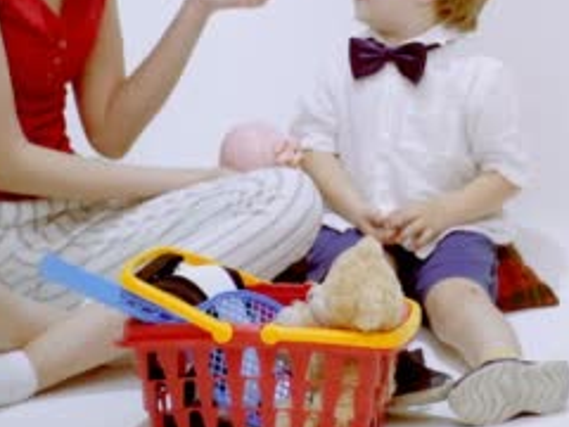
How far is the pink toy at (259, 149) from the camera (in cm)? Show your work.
Edges: (218, 157), (299, 147)
Physical span ≈ 13.8 cm
Apparent span = √((299 - 218)² + (157 - 147)²) = 82 px
Focal length ≈ 1520 px
Depth = focal length · physical span / apparent span = 1520 · 13.8 / 82 = 255.8 cm
